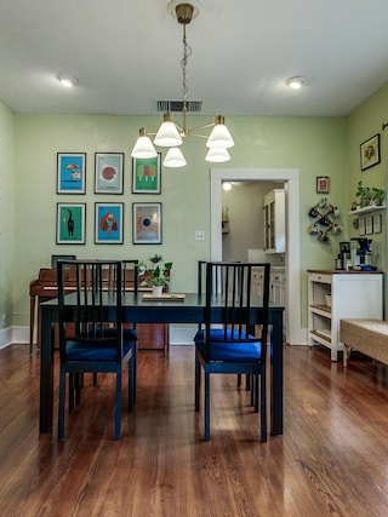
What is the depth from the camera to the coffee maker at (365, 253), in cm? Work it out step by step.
Edge pixels: (364, 236), (364, 270)
Real size across the line of sight ~ 34.9 cm
Size in pixels = 270 - 236 = 34 px
Focal length ~ 390 px
Distance = focal length * real size / size in pixels = 390 * 34.9 / 34 = 400.3 cm
